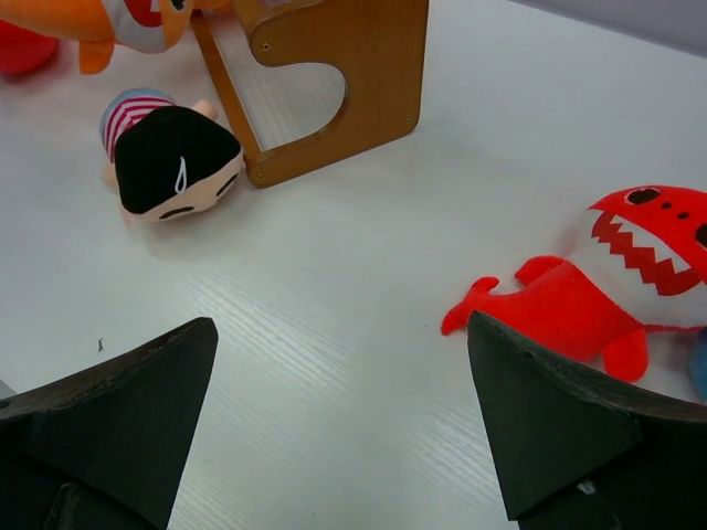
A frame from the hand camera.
For the orange shark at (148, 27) to be deleted by the crop, which half of the frame should be trimmed off, right or left?

left

Which way, left or right, should a helper shove the orange shark, as seen by the camera, so the gap between it and the gripper grows?

left

